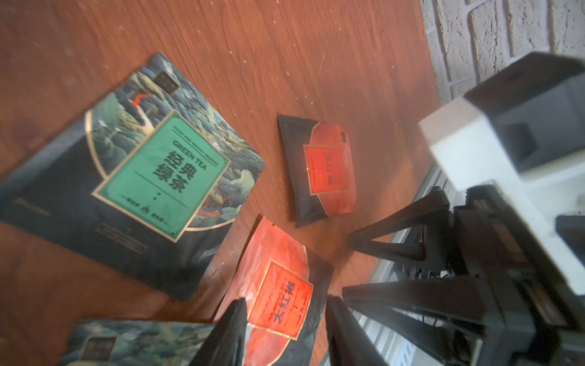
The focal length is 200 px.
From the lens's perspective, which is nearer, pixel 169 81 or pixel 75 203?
pixel 75 203

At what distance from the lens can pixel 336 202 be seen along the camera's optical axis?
0.190 metres

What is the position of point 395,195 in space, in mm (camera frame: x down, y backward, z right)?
(9, -272, 143)

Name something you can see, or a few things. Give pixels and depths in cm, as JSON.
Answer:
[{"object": "red tea bag", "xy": [272, 249], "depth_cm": 14.4}, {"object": "green tea bag", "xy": [161, 171], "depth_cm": 10.2}]

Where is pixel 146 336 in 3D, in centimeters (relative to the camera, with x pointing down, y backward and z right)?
(6.4, -9.5, -6.6)

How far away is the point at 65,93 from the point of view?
8.4cm

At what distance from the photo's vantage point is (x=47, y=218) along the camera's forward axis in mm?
78

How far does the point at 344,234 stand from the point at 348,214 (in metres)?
0.018

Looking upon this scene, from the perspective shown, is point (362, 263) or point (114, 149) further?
point (362, 263)

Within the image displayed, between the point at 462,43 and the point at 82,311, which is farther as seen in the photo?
the point at 462,43

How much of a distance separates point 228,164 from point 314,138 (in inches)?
3.22

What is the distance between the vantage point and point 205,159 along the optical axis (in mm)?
116

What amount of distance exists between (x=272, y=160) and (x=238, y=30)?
84mm

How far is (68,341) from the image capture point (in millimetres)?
80

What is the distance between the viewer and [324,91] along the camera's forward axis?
0.625 ft

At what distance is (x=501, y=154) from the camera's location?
83mm

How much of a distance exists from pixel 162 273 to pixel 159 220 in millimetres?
24

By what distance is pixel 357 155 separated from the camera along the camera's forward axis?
220 millimetres
